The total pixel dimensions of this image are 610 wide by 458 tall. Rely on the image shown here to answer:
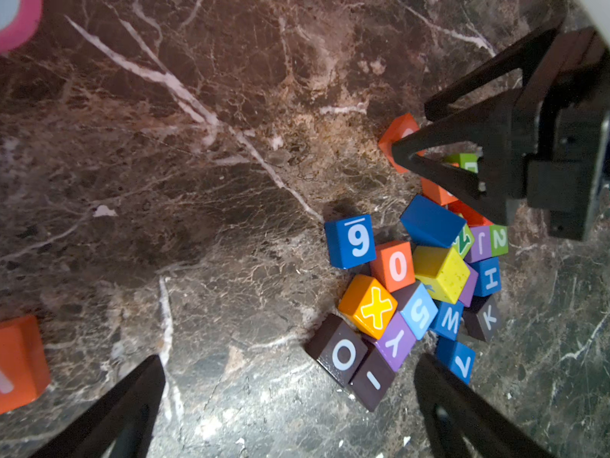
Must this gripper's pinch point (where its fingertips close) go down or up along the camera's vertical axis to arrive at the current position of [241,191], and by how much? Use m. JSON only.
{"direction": "up", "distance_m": 0.069}

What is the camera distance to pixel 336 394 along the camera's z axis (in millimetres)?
184

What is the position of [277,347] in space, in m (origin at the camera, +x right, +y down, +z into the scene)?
(-0.018, 0.069, 0.163)

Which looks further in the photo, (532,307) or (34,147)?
(532,307)

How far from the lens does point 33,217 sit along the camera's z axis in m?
0.11

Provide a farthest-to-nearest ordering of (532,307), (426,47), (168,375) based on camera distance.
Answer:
(532,307) → (426,47) → (168,375)

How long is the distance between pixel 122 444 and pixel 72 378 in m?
0.06

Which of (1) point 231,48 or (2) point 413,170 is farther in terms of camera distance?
(2) point 413,170

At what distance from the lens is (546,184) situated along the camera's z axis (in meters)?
0.12

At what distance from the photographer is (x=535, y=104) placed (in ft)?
0.36

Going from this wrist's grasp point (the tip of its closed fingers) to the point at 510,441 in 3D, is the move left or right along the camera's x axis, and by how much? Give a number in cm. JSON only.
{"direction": "right", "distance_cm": 5.4}

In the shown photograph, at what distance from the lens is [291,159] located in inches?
6.60

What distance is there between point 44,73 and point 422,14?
0.28 metres

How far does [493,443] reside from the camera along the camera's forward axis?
0.07 metres

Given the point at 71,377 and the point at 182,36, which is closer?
the point at 71,377

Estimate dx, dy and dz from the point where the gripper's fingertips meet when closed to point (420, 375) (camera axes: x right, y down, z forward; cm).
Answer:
(4.8, 0.1, 0.1)

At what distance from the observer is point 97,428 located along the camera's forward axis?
0.06 meters

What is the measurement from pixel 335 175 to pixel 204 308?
0.386 feet

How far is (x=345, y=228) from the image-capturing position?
0.17 metres

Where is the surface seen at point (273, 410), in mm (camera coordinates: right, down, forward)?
(-20, 106, 161)

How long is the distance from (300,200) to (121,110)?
0.355 ft

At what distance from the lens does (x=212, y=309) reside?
0.14 meters

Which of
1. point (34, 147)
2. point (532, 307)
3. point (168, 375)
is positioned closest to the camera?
point (34, 147)

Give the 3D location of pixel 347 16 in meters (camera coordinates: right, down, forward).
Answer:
(0.031, -0.148, 0.190)

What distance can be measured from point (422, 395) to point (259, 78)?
0.562 feet

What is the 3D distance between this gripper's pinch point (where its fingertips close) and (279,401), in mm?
86

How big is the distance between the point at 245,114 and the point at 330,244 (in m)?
0.10
